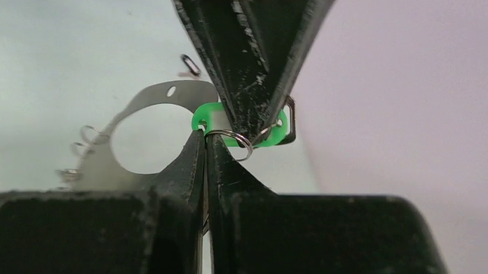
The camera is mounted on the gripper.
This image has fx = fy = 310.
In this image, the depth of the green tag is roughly 16cm.
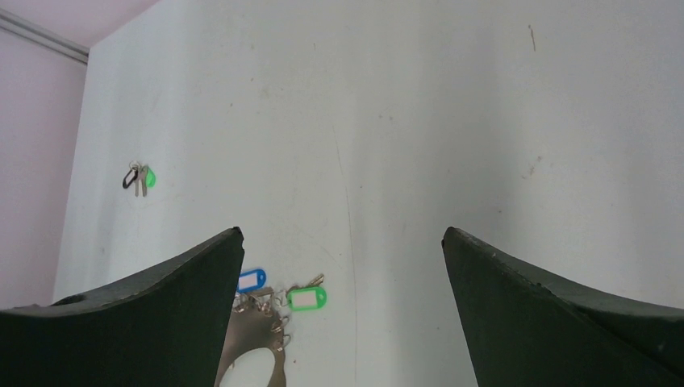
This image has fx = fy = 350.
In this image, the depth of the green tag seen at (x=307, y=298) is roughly 36cm.
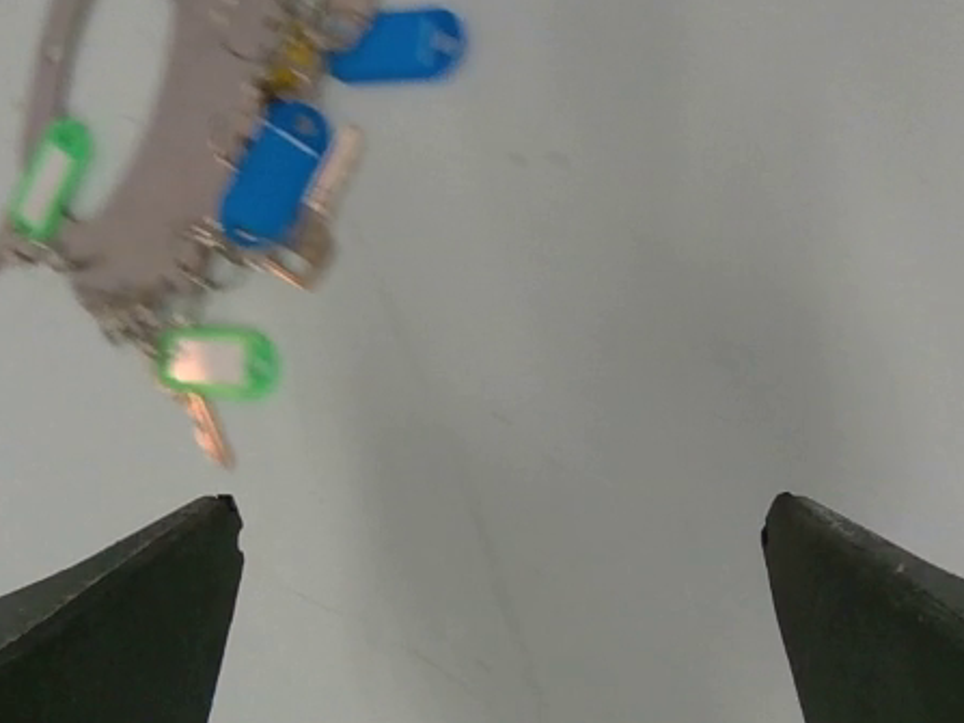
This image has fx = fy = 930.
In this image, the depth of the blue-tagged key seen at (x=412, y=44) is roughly 28cm.
